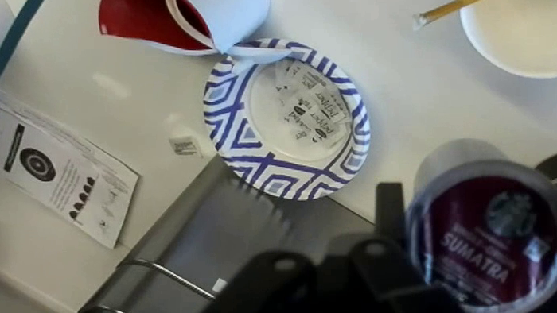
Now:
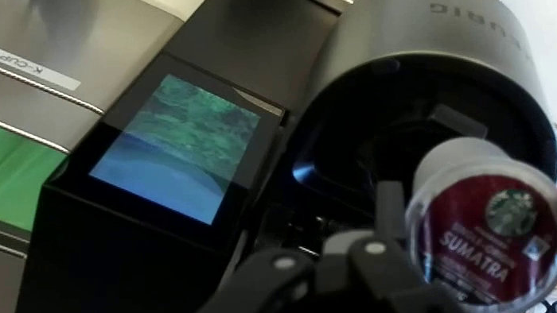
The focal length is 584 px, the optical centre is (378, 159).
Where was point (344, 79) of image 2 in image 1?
out of view
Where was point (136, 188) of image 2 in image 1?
out of view
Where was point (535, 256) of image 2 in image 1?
moved
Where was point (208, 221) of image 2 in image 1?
out of view
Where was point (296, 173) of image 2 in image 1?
out of view
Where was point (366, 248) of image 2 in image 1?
on the gripper
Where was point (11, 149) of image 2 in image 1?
out of view
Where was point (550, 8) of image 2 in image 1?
out of view
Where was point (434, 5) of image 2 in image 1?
out of view
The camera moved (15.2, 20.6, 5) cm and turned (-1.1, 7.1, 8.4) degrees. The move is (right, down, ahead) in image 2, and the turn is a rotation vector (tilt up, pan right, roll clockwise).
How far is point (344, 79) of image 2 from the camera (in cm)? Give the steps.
Match in image 1: out of view, so can't triangulate
Depth ≈ 24.0 cm
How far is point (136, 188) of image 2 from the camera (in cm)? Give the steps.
Match in image 1: out of view, so can't triangulate
Depth ≈ 26.0 cm
